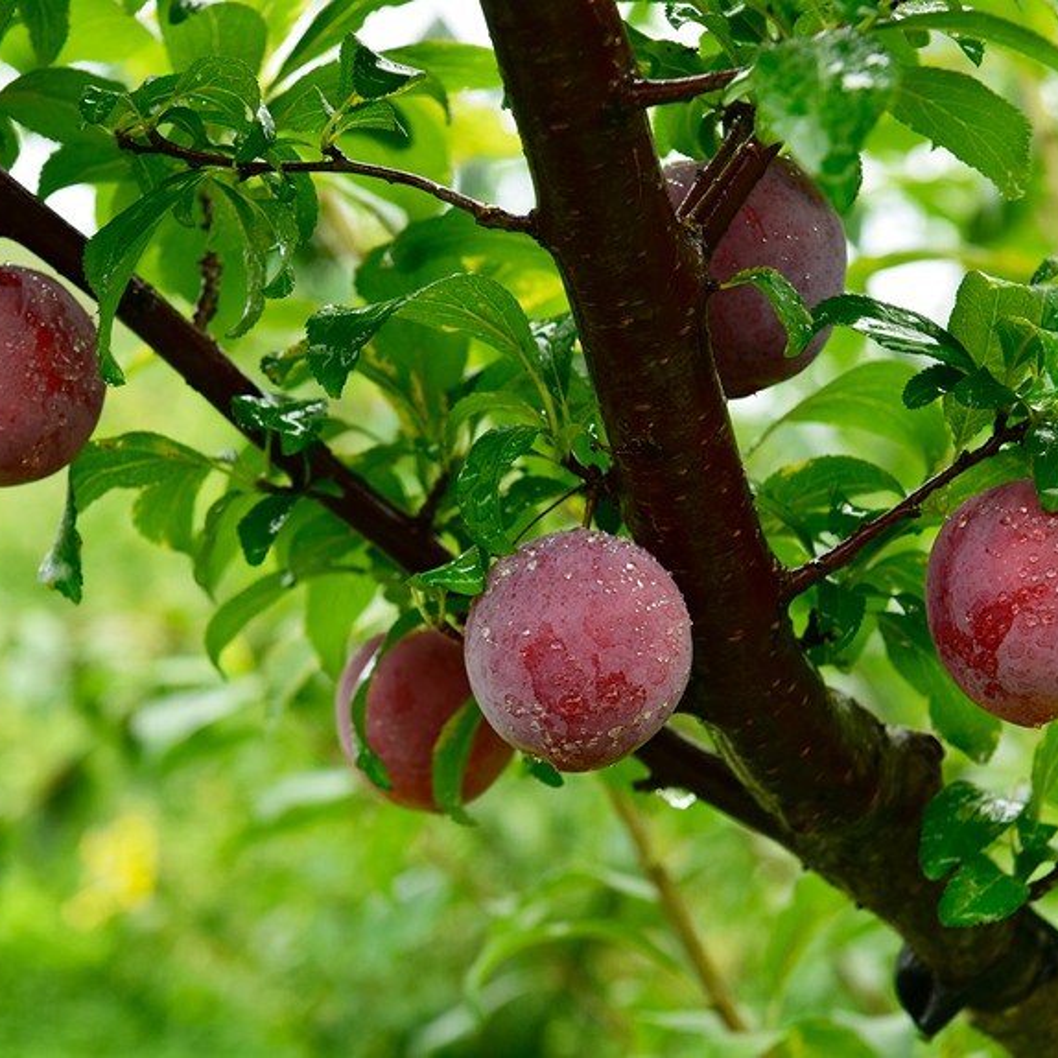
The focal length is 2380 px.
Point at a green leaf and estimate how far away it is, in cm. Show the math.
Position in the image: (428, 310)
Edge pixels: (306, 340), (526, 314)
Size in pixels = √((526 − 306)² + (340 − 314)²) = 222 px
True size ≈ 4.9 cm
Distance = focal length × true size ÷ size in pixels = 2380 × 4.9 ÷ 222 = 52.5 cm
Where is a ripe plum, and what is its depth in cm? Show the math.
Position in the image: (579, 647)
Edge pixels: (564, 769), (592, 529)
Size in pixels = √((592 − 564)² + (769 − 529)²) = 242 px
True size ≈ 5.1 cm
Distance = focal length × true size ÷ size in pixels = 2380 × 5.1 ÷ 242 = 50.2 cm
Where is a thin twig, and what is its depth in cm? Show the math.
Position in the image: (336, 166)
Edge pixels: (118, 137), (531, 214)
Size in pixels = √((531 − 118)² + (214 − 137)²) = 420 px
True size ≈ 9.0 cm
Distance = focal length × true size ÷ size in pixels = 2380 × 9.0 ÷ 420 = 51.0 cm
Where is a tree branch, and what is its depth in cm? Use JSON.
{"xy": [61, 253], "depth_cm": 57.3}
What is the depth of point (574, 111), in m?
0.479
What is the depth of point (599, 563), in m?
0.509
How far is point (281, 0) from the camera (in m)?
0.687
